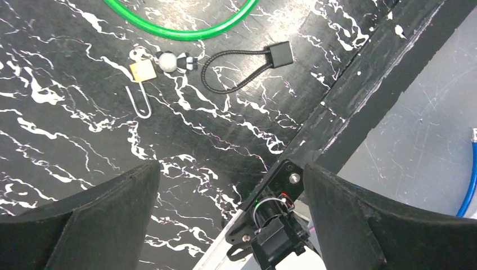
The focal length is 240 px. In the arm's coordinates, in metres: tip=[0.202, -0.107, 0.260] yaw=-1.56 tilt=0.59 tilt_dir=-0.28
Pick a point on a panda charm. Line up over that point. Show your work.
Panda charm: pixel (171, 63)
Going straight down, the gripper lands at: (203, 100)
Offset right in the picture ≈ -0.043 m
Offset up in the picture ≈ 0.056 m
Picture right, in the arm's axes = (cos(yaw), sin(yaw)) = (cos(-1.56), sin(-1.56)) = (0.011, -1.000)
Picture up, in the arm's axes = (-sin(yaw), cos(yaw)) = (1.000, 0.011)
Move = offset right * picture right + offset up * picture up = -0.043 * (0.011, -1.000) + 0.056 * (1.000, 0.011) = (0.056, 0.044) m
Target = tip + move = (0.202, -0.107) + (0.056, 0.044) = (0.258, -0.063) m
Distance to move = sqrt(0.056^2 + 0.044^2) = 0.071 m
Lined up already (within 0.02 m)? 0.071 >= 0.02, so no
